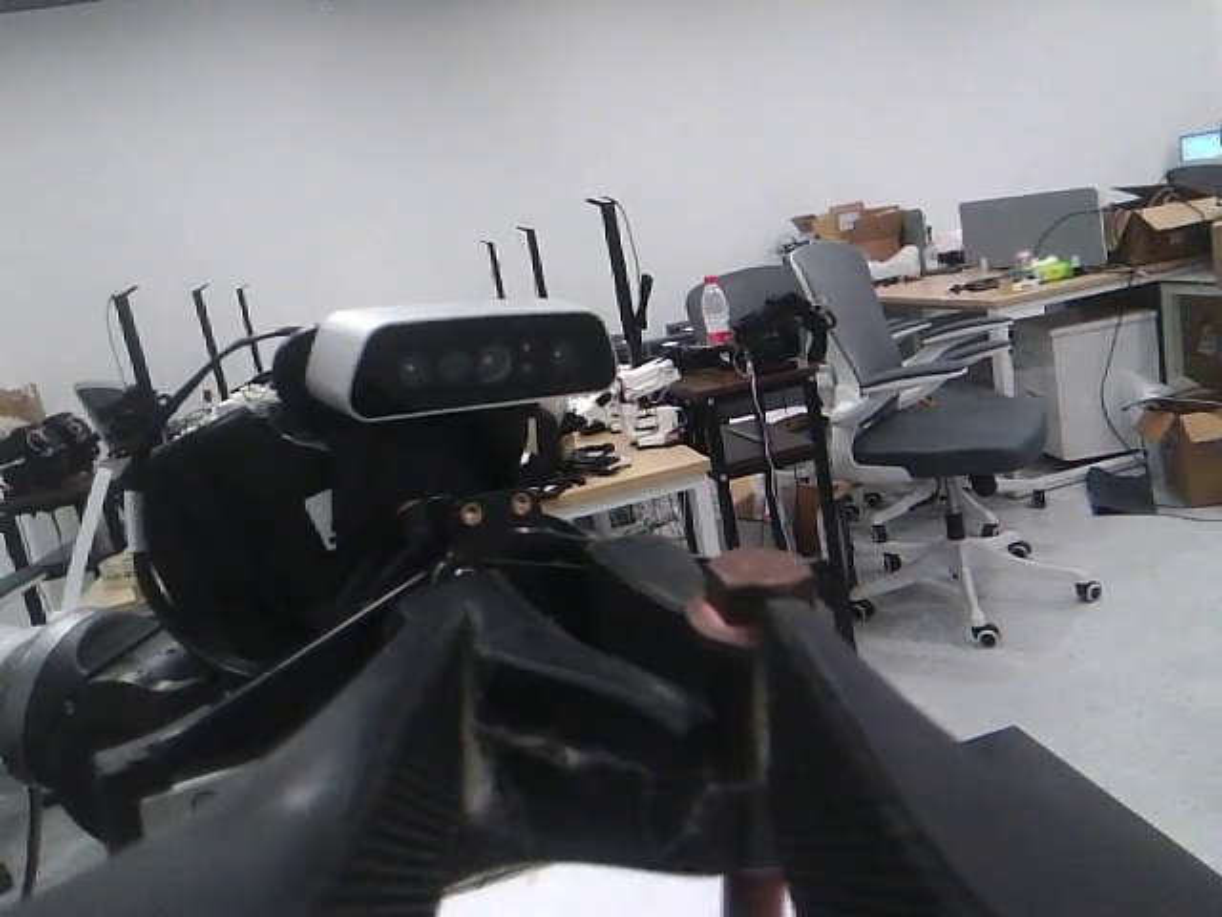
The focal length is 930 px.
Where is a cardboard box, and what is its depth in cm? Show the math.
Pixel: (1186, 434)
Opposite edges: (1179, 409), (1179, 499)
Apparent size = 499 - 409 = 90 px
Actual size ≈ 29.4 cm
Distance = focal length × actual size / apparent size = 930 × 29.4 / 90 = 303.8 cm
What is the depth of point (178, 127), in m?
3.766
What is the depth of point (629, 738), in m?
0.150
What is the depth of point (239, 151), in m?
3.829
